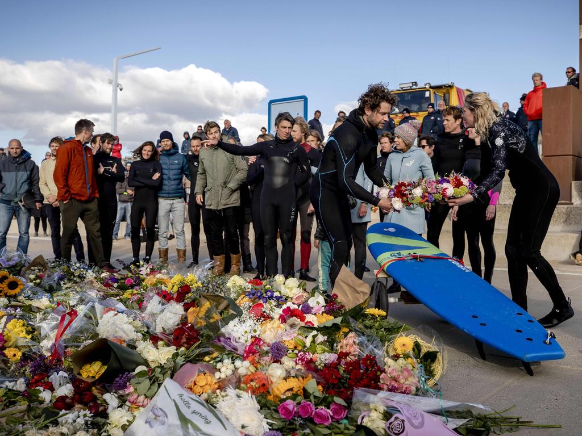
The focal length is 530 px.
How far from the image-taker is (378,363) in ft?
9.95

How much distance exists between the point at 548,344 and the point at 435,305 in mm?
862

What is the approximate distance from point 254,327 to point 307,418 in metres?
0.77

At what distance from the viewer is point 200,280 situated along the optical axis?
15.5 ft

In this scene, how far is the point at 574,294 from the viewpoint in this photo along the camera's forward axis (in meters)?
6.40

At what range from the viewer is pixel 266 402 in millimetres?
2754

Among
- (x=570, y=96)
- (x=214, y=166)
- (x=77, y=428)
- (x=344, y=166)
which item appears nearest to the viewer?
(x=77, y=428)

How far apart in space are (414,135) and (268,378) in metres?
4.35

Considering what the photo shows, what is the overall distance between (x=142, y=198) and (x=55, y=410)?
6080 mm

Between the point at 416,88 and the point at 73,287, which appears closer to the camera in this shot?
the point at 73,287

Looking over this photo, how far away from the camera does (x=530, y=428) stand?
9.62ft

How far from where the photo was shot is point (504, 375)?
378 cm

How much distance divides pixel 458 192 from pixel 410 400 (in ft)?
8.81

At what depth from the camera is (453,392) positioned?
3.43 meters

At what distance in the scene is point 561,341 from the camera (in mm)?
4543

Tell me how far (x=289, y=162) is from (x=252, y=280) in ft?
8.79

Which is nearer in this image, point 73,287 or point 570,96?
point 73,287

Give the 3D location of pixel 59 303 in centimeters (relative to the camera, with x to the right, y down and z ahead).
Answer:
(-181, 67, 414)

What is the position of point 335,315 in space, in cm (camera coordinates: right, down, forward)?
(31, 67, 367)

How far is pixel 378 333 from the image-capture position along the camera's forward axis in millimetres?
3465

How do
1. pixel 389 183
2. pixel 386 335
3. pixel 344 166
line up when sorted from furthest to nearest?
pixel 389 183 > pixel 344 166 > pixel 386 335

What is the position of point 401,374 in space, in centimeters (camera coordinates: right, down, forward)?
(60, 85, 287)
